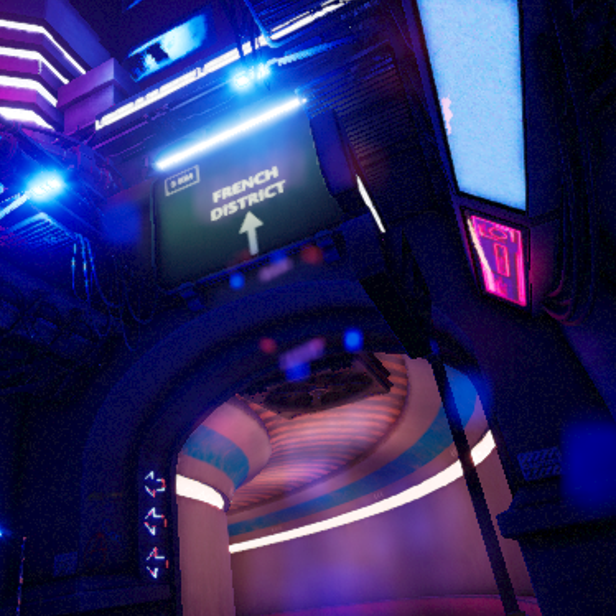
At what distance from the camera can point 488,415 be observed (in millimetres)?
15957

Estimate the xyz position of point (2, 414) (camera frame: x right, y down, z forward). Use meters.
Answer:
(-11.10, 3.85, 18.65)

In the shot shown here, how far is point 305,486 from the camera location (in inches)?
1923

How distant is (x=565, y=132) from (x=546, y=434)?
8.50 m

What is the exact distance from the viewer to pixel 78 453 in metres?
17.8

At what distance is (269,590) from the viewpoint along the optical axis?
177ft

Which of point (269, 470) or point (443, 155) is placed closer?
point (443, 155)

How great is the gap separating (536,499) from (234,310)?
35.3 feet

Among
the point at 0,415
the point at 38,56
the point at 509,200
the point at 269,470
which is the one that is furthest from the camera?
the point at 269,470

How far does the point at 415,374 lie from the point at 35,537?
16116 mm

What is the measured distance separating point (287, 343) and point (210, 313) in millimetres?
3198

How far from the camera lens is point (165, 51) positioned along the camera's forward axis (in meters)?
41.1

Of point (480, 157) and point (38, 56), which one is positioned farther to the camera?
point (38, 56)

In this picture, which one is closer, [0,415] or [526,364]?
[526,364]

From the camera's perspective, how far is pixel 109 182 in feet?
75.2

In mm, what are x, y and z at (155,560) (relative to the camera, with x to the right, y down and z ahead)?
(-5711, 9407, 19411)

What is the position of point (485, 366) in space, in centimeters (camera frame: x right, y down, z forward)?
(459, 153, 1400)

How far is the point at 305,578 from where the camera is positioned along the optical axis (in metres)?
51.3

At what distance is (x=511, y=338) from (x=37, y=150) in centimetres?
1712

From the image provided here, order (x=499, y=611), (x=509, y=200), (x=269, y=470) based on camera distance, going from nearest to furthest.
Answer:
1. (x=509, y=200)
2. (x=499, y=611)
3. (x=269, y=470)

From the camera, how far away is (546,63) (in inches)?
248

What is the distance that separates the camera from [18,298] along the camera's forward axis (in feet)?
51.9

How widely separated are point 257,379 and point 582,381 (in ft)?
41.2
